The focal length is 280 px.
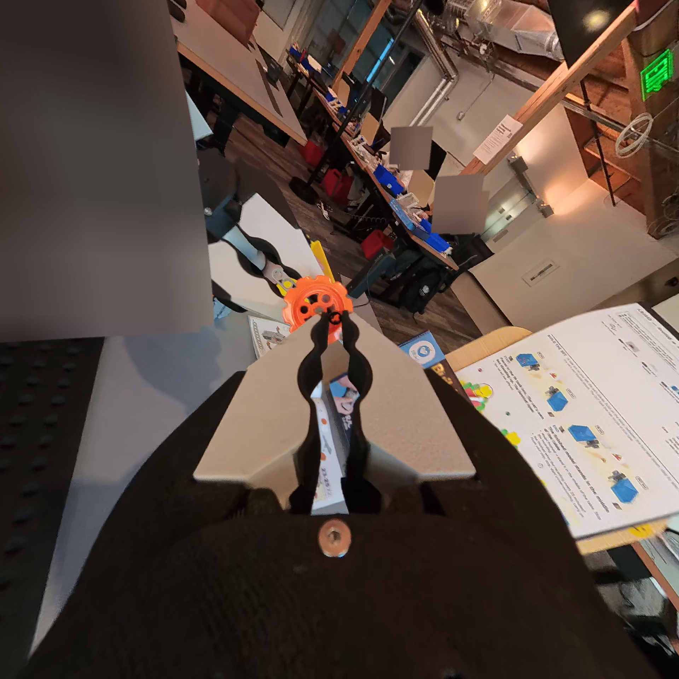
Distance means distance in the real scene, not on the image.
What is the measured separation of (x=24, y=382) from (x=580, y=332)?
0.758 m

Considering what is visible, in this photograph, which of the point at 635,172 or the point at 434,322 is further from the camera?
the point at 635,172

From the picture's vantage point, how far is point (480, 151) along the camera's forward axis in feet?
10.363

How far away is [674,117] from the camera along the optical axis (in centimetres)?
324.6

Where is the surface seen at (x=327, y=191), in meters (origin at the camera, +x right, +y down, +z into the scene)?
(-0.165, -2.001, 3.861)

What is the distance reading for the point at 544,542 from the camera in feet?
0.174

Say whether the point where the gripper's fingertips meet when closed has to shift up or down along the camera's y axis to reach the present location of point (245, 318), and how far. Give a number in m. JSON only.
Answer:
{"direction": "up", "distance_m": 0.030}

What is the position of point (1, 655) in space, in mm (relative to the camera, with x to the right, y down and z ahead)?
(-238, 223, 201)

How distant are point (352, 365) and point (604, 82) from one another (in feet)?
21.421

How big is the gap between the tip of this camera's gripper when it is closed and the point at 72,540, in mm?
336

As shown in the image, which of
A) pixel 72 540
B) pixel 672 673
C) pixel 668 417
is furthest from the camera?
pixel 672 673

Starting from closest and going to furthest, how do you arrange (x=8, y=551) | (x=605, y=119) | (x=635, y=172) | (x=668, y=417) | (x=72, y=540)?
1. (x=8, y=551)
2. (x=72, y=540)
3. (x=668, y=417)
4. (x=605, y=119)
5. (x=635, y=172)

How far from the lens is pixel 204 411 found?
0.080 meters

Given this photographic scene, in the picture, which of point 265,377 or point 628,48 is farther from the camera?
point 628,48

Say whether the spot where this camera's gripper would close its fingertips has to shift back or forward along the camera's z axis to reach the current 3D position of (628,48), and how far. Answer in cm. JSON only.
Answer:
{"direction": "forward", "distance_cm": 253.0}

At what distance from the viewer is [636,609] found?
157.7cm

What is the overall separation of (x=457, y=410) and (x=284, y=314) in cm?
10.8

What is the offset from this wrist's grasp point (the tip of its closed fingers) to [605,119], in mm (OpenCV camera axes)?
(3558, -2920, 3649)

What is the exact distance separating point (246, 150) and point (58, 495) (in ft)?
12.133

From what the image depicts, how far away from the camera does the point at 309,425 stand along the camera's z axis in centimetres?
7.6

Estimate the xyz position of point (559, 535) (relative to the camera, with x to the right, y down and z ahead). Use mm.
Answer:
(42, 37, 54)

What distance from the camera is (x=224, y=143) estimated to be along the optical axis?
1522 millimetres

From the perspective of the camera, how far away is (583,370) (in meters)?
0.458

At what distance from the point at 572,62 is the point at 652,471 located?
3.790 metres

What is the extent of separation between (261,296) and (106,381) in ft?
1.034

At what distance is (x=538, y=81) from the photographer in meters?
4.610

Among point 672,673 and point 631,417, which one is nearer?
point 631,417
